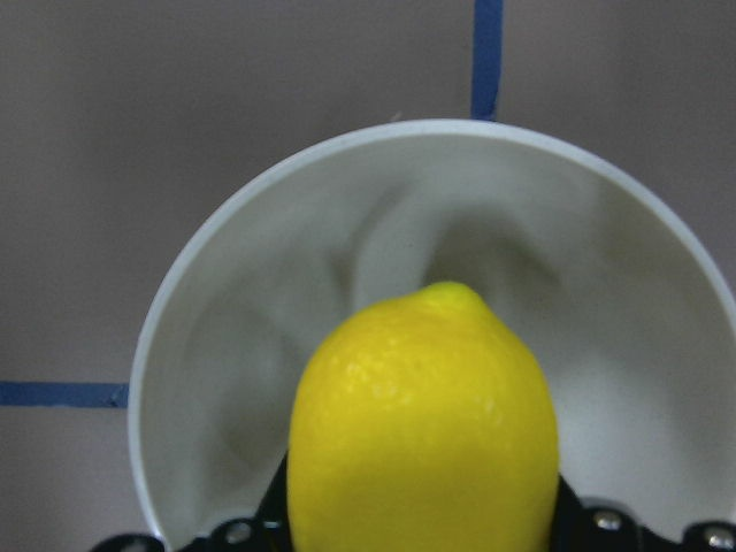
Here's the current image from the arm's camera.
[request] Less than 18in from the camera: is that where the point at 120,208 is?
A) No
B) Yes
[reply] B
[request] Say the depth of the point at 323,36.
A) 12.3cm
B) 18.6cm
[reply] B
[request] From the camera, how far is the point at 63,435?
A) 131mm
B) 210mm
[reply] B
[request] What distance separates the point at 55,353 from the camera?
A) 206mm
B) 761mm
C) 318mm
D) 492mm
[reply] A
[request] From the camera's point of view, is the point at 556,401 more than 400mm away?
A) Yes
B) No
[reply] B
